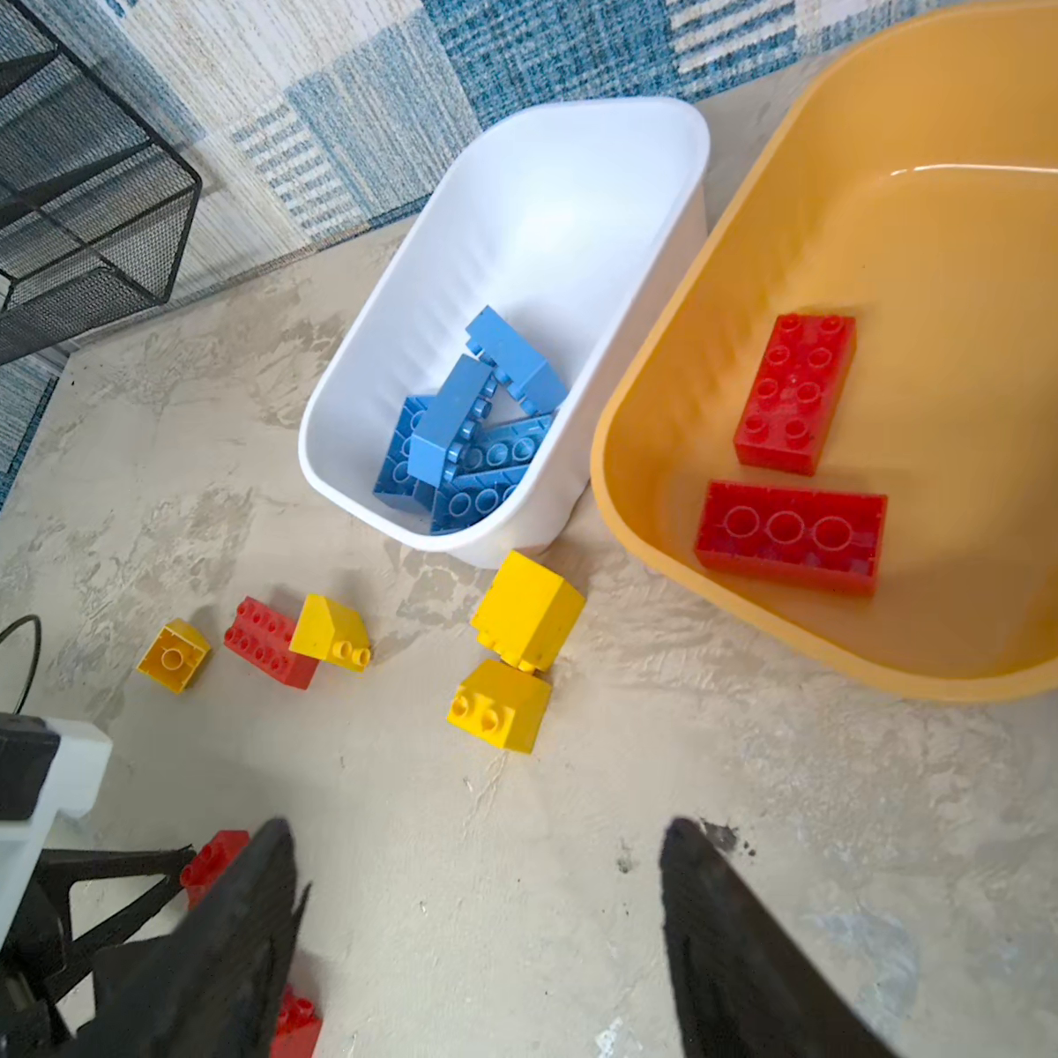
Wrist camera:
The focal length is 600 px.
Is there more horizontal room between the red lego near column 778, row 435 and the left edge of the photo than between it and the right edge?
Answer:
yes
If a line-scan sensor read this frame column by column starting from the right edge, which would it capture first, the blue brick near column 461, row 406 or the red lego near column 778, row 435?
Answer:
the red lego
